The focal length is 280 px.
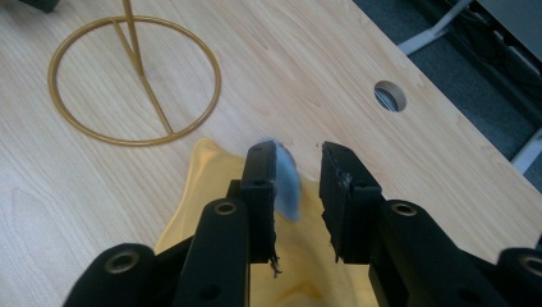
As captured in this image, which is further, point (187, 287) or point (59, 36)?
point (59, 36)

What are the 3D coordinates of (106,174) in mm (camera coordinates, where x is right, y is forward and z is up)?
(-142, 240, -19)

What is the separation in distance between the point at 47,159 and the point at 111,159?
49mm

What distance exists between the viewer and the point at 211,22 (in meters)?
0.335

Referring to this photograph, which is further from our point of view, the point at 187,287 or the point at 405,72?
the point at 405,72

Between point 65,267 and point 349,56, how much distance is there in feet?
1.258

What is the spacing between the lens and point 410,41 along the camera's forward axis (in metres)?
1.400

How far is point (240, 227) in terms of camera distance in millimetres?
65

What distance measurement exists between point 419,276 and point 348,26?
0.421 m

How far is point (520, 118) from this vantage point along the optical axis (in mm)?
1441

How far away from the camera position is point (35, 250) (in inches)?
8.14

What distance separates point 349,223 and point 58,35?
337 millimetres

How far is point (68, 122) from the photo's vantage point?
0.248 metres

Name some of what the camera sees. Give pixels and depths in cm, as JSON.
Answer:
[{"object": "hat", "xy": [209, 192], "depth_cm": 25.0}]

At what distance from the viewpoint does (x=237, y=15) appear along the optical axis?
351 mm

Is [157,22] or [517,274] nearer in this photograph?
[517,274]

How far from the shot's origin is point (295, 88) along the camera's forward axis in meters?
0.334

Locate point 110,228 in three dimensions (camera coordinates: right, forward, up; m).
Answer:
(-0.131, 0.225, -0.061)
